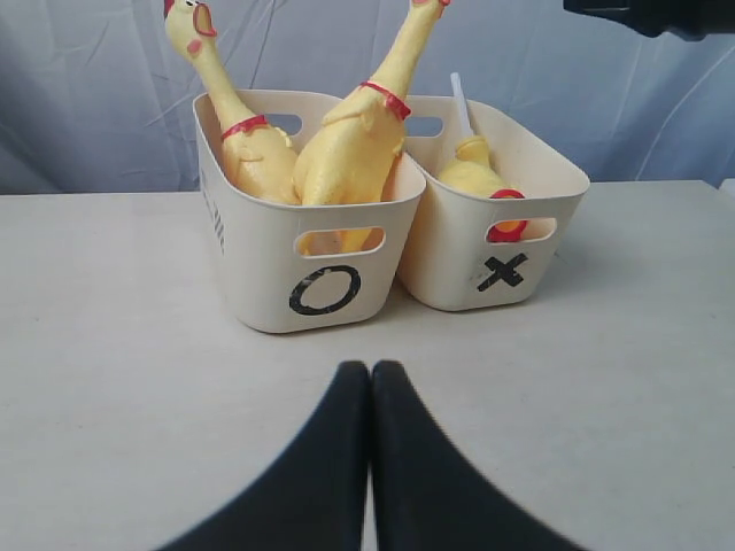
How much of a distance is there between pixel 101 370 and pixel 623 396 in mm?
454

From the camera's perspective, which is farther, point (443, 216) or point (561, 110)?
point (561, 110)

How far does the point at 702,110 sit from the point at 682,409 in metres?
0.743

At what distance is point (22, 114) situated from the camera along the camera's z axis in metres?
0.778

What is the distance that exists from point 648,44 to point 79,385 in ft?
3.118

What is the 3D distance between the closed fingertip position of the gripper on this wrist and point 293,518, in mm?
57

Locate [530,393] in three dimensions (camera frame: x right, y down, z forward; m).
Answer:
(0.147, 0.129, 0.510)

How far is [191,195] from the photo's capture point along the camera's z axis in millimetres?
693

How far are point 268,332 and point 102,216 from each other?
0.846ft

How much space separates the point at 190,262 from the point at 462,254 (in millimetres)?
278

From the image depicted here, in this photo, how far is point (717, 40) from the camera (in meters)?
0.969

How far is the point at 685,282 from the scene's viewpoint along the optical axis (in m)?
0.711

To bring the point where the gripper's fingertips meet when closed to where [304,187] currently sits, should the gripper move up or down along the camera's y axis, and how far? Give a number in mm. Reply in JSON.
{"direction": "up", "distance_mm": 86}

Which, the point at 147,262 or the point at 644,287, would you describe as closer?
the point at 147,262

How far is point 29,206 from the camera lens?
0.618 meters

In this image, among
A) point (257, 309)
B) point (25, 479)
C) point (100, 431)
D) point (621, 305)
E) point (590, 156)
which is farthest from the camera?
point (590, 156)

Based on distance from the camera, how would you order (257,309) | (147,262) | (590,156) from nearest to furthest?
(257,309)
(147,262)
(590,156)

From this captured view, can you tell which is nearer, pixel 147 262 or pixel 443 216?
pixel 443 216

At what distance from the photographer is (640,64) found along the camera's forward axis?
3.129 ft

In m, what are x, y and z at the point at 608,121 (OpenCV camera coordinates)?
(0.428, -0.227, 1.009)

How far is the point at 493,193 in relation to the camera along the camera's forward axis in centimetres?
53.1

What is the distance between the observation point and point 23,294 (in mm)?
508

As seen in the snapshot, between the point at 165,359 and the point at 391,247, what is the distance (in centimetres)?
21.1

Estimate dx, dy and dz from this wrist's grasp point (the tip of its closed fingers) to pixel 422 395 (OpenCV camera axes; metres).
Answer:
(0.046, 0.094, 0.367)

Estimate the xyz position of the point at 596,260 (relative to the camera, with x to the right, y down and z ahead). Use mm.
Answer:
(292, 14, 722)

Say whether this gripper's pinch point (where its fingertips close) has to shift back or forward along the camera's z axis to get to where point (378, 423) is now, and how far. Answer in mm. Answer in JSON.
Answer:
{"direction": "back", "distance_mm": 28}

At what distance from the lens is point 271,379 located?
474mm
